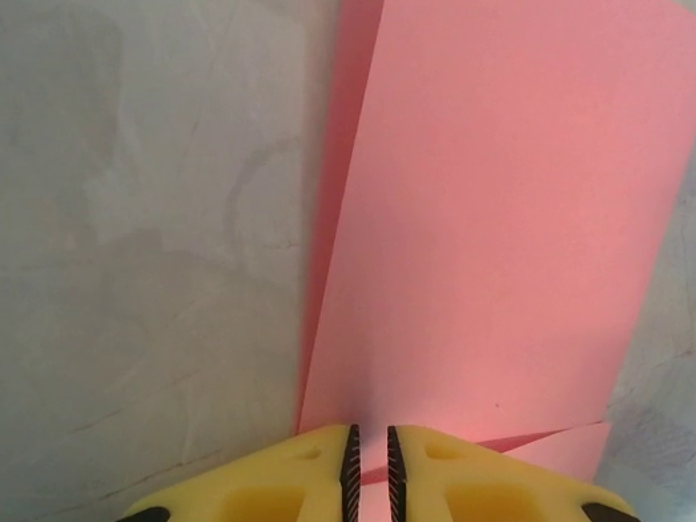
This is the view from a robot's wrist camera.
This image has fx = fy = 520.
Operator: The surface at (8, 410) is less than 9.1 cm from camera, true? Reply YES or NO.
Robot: YES
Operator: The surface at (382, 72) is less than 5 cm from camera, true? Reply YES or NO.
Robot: NO
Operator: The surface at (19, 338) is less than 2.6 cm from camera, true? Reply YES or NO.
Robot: NO
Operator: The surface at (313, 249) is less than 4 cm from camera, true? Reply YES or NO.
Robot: NO
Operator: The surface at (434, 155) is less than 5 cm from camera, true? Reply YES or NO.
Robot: NO
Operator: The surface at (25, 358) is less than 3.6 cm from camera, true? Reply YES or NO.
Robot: NO
